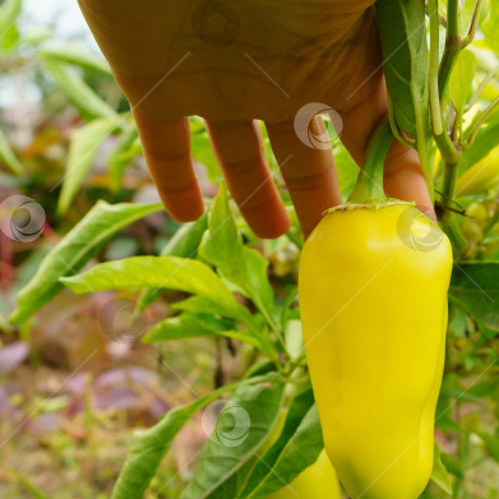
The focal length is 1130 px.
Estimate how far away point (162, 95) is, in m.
0.473
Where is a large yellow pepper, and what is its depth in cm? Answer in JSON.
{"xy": [375, 346], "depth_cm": 40.7}
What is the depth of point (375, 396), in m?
0.408
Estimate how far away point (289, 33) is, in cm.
43.4
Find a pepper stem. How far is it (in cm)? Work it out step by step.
Pixel: (373, 167)
Opposite edges: (363, 204), (387, 118)
Size in the image = sqrt((387 - 363)**2 + (204 - 118)**2) = 89 px
Real size ~ 3.5 cm
Depth = focal length * real size / size in the image = 1130 * 3.5 / 89 = 44.4 cm
